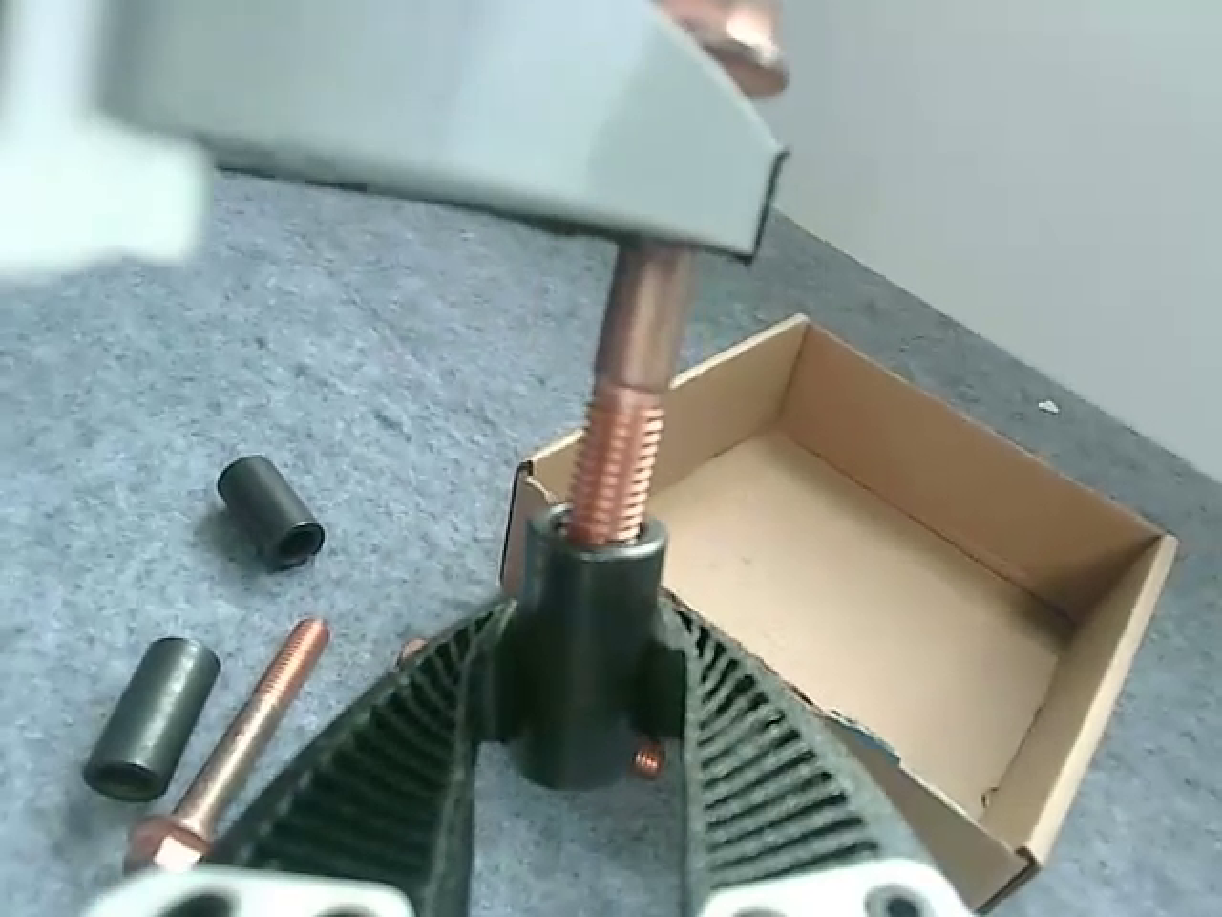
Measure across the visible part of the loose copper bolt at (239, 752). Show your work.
Actual span ≈ 7.1 cm
Edges: (154, 864), (330, 635)
Span in pixels = √((330 - 154)² + (864 - 635)²) = 289 px
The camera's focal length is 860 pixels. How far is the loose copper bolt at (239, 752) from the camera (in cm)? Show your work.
Distance from the camera = focal length × actual span / span in pixels = 860 × 7.1 / 289 = 21.1 cm
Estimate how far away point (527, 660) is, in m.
0.112
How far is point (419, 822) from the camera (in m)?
0.083
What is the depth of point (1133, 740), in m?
0.278
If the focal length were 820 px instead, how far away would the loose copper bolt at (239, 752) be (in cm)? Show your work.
Distance from the camera = focal length × actual span / span in pixels = 820 × 7.1 / 289 = 20.1 cm
